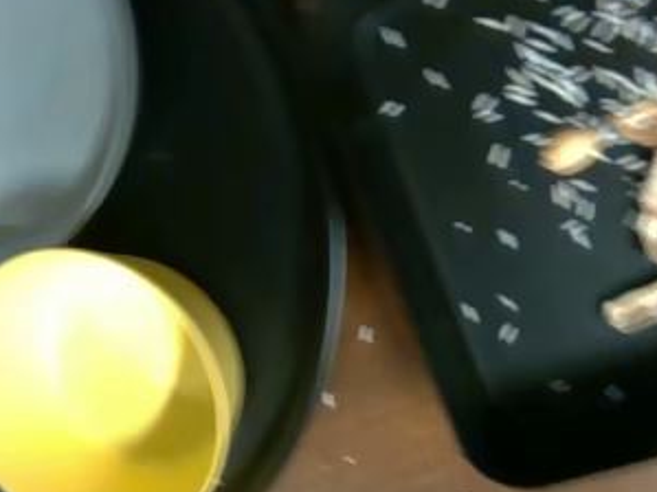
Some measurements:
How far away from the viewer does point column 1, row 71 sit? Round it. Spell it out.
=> Thirty-one centimetres.
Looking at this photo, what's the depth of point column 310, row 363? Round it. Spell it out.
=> Twenty-nine centimetres.
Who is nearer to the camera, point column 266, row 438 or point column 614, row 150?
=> Point column 614, row 150.
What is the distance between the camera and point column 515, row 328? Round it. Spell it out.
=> Twenty-seven centimetres.
